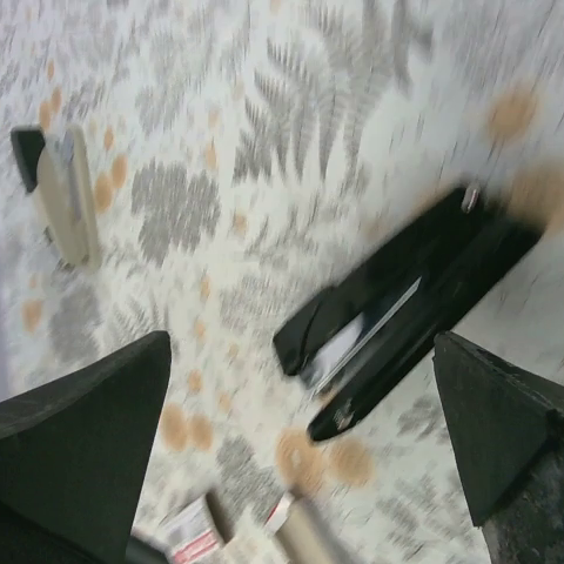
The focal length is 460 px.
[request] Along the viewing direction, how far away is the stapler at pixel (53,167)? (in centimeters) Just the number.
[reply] 45.0
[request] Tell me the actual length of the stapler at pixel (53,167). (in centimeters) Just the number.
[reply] 12.4
